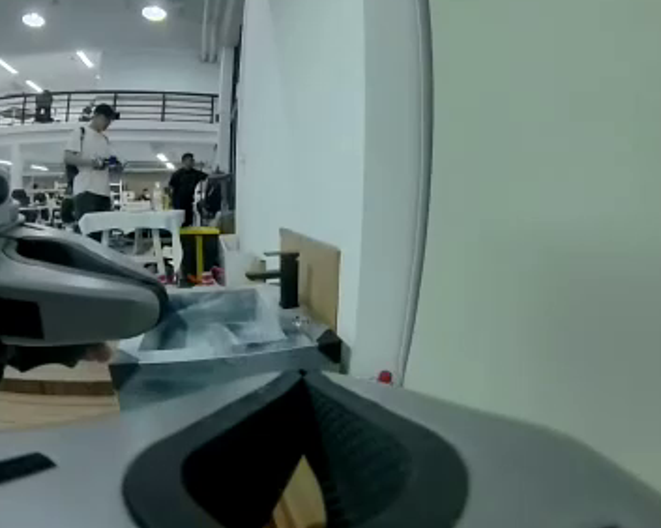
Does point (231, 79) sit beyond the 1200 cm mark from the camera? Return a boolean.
false
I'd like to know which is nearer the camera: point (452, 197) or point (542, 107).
Going with point (542, 107).
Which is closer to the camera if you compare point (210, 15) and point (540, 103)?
Point (540, 103) sits closer.
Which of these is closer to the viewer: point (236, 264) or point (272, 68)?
Point (272, 68) is in front.
